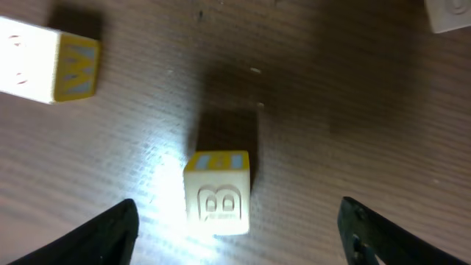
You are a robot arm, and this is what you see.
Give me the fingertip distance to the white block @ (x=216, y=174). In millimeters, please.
20 mm
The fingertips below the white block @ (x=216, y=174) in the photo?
yes
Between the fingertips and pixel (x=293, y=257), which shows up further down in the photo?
pixel (x=293, y=257)
